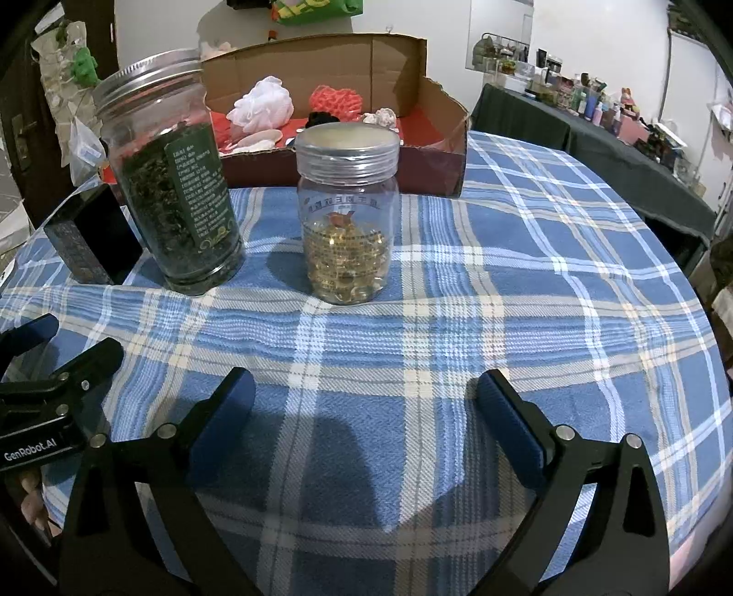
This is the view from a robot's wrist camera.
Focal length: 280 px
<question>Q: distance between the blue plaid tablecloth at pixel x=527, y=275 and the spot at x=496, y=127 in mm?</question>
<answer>1035 millimetres</answer>
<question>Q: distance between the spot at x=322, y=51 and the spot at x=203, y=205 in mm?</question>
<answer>361 millimetres</answer>
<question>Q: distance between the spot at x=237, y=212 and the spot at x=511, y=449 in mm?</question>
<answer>215 millimetres</answer>
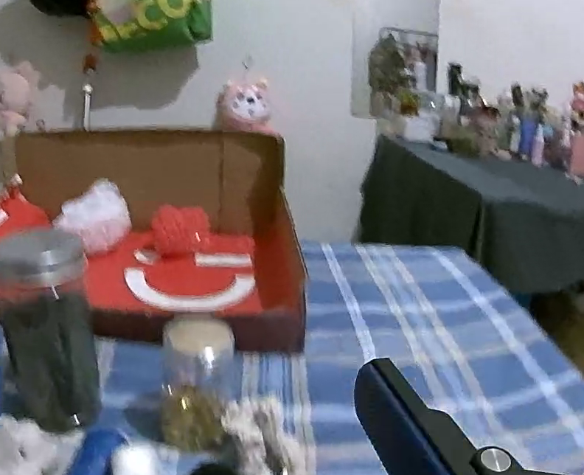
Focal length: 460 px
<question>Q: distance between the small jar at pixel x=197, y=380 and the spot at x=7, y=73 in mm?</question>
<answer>1380 millimetres</answer>
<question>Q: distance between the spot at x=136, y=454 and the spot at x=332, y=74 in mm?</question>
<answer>1319 millimetres</answer>
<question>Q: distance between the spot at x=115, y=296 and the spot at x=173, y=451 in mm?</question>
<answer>207 millimetres</answer>
